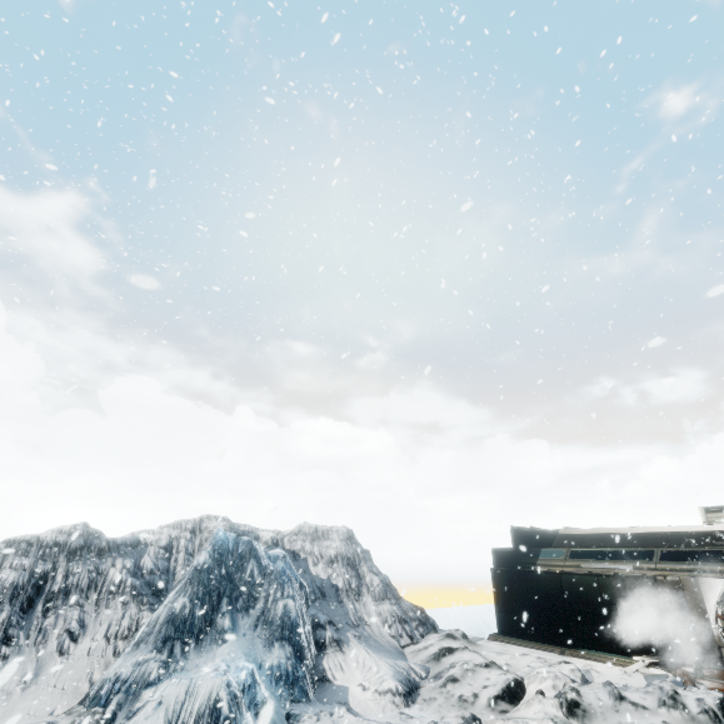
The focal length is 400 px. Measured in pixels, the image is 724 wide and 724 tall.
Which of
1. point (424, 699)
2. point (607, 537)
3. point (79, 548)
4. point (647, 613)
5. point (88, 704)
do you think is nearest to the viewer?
point (88, 704)

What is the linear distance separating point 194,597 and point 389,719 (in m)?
7.92

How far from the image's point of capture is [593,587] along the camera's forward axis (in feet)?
53.3

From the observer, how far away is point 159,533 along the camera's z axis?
797 inches

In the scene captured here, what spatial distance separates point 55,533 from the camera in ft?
54.5

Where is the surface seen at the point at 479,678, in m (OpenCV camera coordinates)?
(3.87, 10.50, 13.28)

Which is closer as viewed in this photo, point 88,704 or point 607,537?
point 88,704

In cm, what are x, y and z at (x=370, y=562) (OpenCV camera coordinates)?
(46, 1075, 2133)

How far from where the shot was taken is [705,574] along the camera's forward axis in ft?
45.6

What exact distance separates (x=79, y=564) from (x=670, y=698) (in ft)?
66.4

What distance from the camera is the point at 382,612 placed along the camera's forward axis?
18.6m

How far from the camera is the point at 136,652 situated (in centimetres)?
1327

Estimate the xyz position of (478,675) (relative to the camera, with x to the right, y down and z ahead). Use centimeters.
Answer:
(387, 1053, 1342)

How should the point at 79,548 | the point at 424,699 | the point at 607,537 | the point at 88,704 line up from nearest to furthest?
the point at 88,704 → the point at 424,699 → the point at 79,548 → the point at 607,537

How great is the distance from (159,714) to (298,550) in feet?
37.2

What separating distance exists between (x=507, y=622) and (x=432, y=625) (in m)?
3.78

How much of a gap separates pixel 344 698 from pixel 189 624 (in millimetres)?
5800

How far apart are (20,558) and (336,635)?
12.4 m

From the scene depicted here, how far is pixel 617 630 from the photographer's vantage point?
1523 centimetres

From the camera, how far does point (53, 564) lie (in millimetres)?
15609

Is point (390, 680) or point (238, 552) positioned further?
point (238, 552)

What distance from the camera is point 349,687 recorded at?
13532 mm

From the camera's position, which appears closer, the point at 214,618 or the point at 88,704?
the point at 88,704
